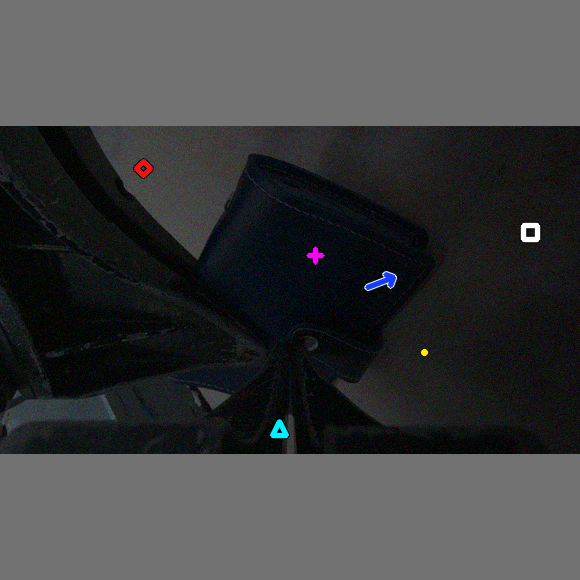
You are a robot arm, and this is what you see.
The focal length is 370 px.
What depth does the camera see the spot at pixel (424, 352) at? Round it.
About 6 in.
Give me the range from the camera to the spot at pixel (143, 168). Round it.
12 in from the camera.
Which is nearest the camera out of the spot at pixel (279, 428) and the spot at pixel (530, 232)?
the spot at pixel (279, 428)
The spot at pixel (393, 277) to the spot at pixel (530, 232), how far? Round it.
Looks like 2 in.
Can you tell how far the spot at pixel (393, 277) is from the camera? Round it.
It's about 5 in away.
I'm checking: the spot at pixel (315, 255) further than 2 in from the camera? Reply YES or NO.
YES
